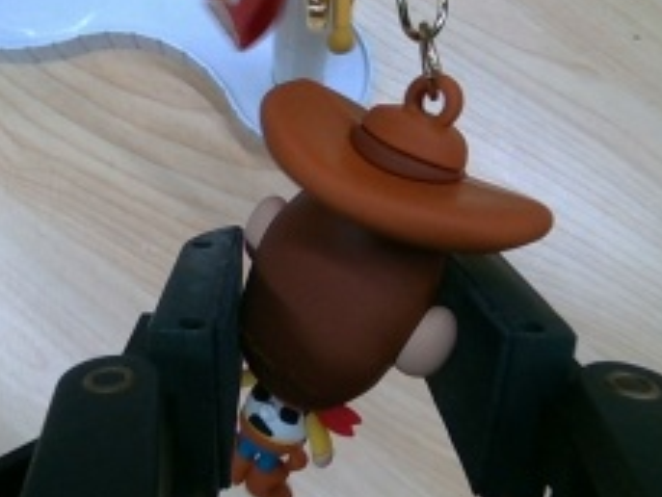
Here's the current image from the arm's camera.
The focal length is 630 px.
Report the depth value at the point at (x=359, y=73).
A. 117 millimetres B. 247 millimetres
B
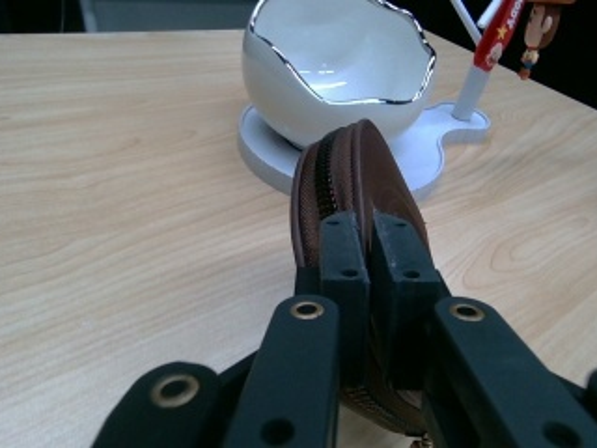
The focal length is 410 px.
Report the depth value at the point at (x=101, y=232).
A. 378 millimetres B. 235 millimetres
B
